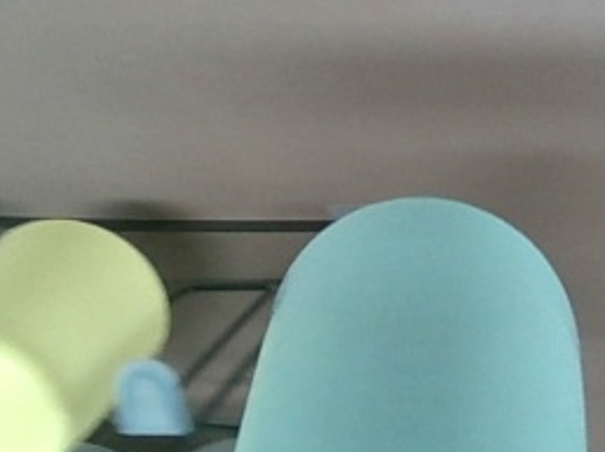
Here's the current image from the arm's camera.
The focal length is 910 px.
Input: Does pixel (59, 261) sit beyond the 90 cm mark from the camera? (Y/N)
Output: N.
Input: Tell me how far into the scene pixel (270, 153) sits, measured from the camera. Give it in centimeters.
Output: Approximately 42.1 cm.
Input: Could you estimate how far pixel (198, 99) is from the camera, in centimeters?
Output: Approximately 42.3 cm.
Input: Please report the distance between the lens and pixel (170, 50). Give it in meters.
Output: Approximately 0.419 m.
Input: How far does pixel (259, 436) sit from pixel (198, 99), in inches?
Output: Approximately 11.5 in.
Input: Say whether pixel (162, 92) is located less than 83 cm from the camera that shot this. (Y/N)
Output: Y.
